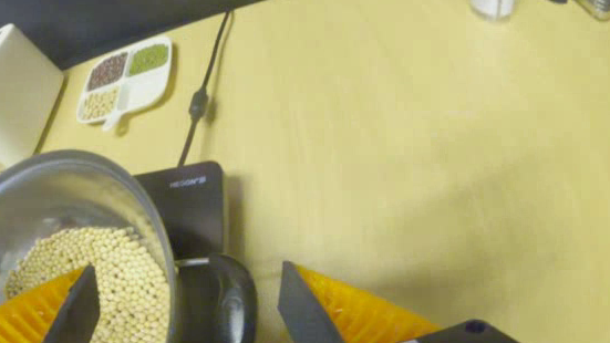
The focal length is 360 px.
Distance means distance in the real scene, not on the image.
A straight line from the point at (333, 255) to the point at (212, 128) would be 15.7 centimetres long.
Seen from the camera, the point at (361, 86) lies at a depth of 26.8 centimetres.
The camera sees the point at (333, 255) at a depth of 20.9 centimetres.
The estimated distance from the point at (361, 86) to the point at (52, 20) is 52.5 centimetres.
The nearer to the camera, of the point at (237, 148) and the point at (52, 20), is the point at (237, 148).
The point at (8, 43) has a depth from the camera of 31.7 centimetres.
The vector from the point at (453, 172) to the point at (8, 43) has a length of 52.6 centimetres.
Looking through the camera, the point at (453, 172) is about 21.5 centimetres away.
